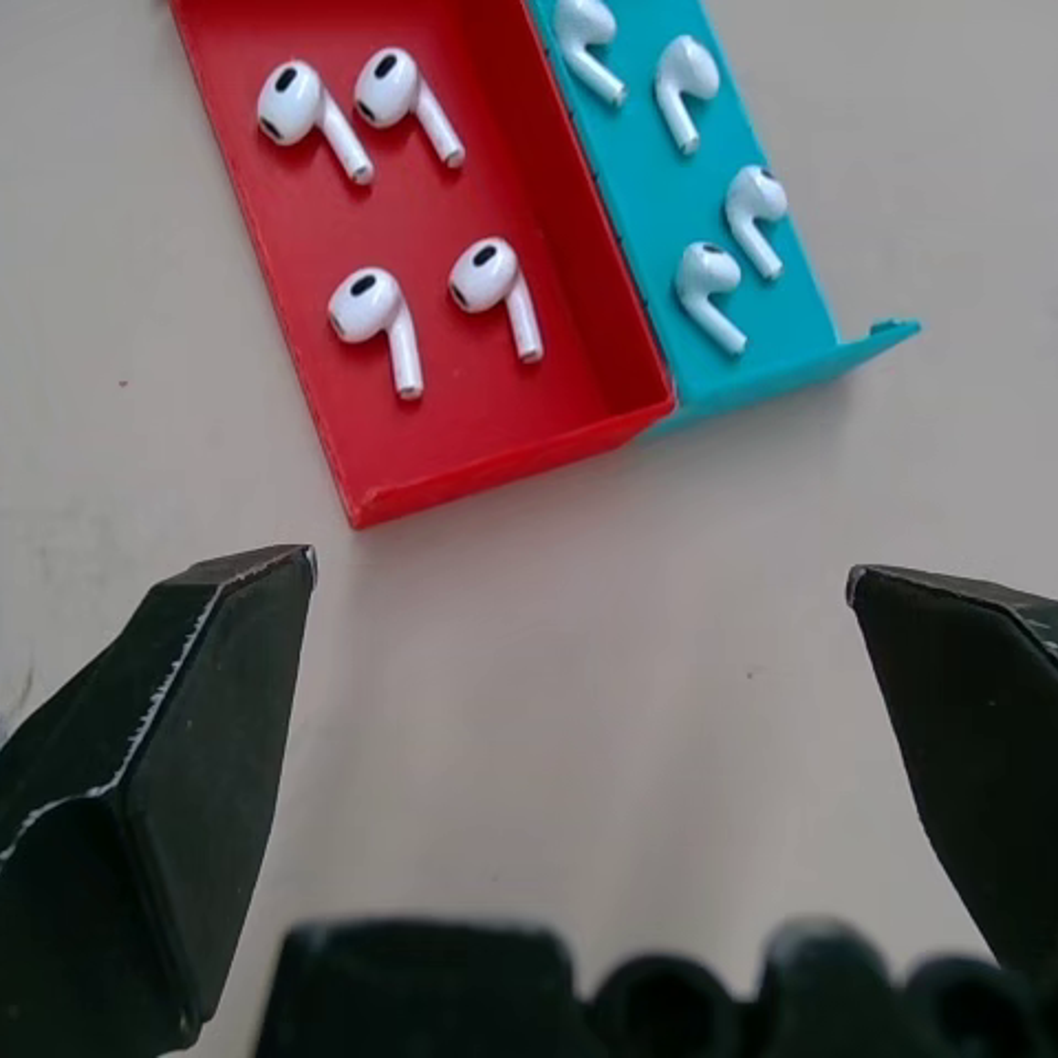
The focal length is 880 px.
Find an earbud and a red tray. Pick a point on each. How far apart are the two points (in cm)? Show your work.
Earbud: pixel (369, 303), depth ≈ 19.3 cm
Red tray: pixel (497, 419), depth ≈ 20.7 cm
Gap across the image ≈ 3.7 cm
Depth gap = 20.7 - 19.3 = 1.4 cm
Straight-line distance = √(gap across the image² + depth gap²) = √(3.7² + 1.4²) = 4.0 cm
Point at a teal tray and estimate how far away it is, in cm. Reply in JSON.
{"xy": [662, 197], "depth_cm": 23.2}
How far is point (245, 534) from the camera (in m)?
0.188
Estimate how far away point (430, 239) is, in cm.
21.2
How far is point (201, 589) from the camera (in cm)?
7.6
